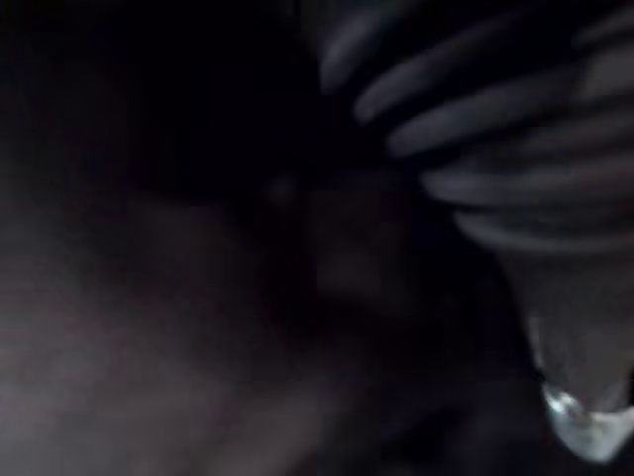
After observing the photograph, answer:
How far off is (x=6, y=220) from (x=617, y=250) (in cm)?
12.1

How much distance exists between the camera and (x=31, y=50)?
0.199ft

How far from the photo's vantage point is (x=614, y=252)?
6.1 cm

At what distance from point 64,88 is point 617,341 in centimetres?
13.6

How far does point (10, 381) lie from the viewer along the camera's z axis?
0.089 meters

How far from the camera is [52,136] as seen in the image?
0.065m

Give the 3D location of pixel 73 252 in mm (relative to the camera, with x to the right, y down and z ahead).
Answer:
(-56, -1, 69)

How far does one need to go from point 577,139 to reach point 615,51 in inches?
0.77

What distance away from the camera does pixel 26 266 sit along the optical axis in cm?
6.4

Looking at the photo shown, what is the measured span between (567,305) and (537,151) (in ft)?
0.128

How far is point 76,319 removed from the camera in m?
0.070

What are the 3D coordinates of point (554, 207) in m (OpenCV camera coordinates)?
(0.045, -0.009, 0.061)

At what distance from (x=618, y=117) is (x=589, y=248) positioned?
0.120 ft

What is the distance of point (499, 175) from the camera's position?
7.6 cm

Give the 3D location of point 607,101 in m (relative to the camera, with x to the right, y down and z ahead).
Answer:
(0.066, -0.036, 0.072)

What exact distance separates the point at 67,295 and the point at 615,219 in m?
0.114

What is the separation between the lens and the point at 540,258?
0.067 metres

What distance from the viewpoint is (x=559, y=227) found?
0.062 meters
